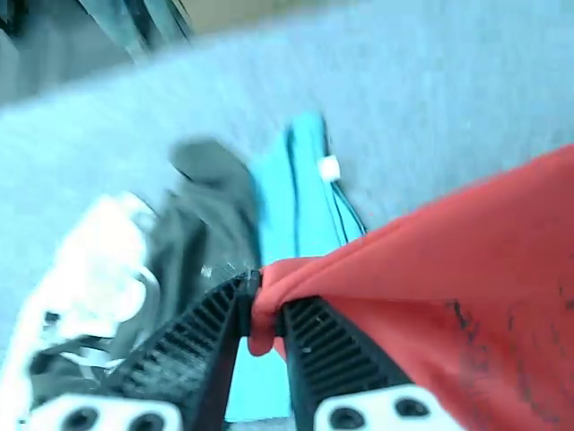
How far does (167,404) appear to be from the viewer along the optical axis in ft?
0.253

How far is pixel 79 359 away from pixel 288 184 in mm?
247

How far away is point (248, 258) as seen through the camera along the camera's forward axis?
365mm

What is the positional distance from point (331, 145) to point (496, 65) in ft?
0.532

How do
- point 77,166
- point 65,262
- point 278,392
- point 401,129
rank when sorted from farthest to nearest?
point 77,166 > point 65,262 > point 401,129 > point 278,392

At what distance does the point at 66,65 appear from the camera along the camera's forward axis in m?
1.762

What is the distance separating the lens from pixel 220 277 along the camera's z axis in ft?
1.208

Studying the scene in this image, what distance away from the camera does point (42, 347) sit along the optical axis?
1.297 feet

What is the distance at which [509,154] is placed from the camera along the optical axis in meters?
0.342

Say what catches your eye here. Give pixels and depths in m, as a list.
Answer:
- dark grey garment (210, 206): 0.395 m
- teal shirt (300, 206): 0.381 m

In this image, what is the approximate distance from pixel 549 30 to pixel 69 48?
191.8 centimetres

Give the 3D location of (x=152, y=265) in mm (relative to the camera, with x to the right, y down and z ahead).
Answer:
(-118, 50, 384)

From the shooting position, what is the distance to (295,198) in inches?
15.08

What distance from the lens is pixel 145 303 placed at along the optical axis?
1.201 ft

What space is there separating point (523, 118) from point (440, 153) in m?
0.072

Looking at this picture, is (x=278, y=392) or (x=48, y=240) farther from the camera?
(x=48, y=240)

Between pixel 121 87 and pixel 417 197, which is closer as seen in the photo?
pixel 417 197

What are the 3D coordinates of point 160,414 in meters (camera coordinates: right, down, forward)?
(-0.021, 0.036, 0.074)
